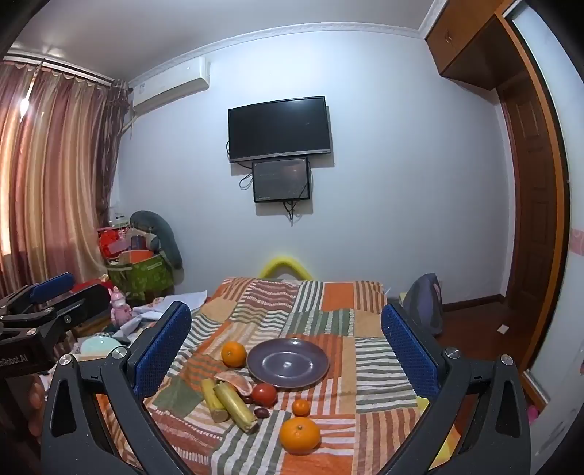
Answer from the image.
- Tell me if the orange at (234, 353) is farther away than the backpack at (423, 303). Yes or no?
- no
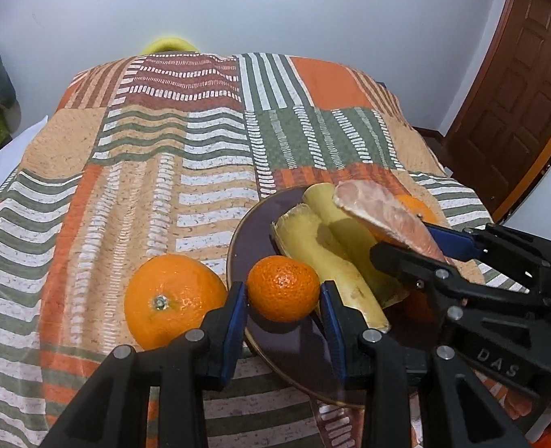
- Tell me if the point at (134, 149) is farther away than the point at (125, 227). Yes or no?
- yes
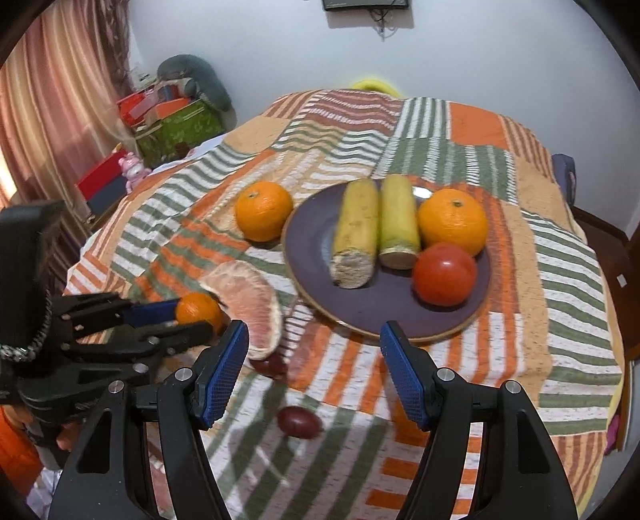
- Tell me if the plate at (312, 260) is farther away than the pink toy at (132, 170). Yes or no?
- no
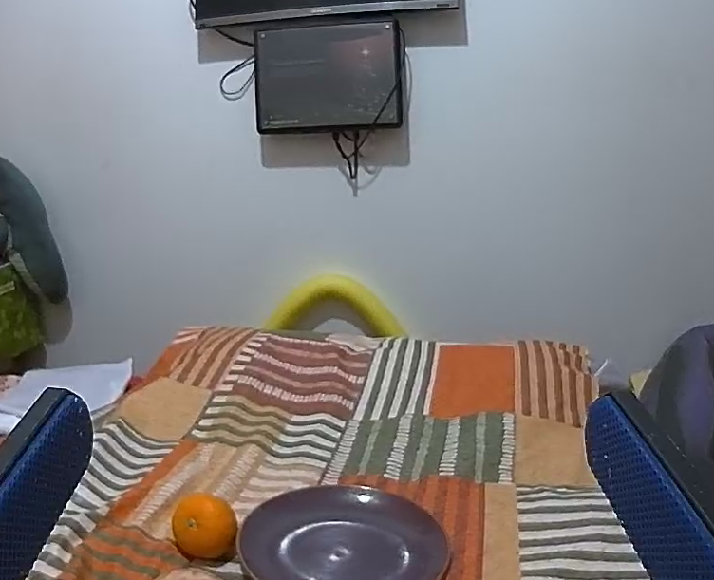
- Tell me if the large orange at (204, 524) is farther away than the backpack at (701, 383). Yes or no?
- no
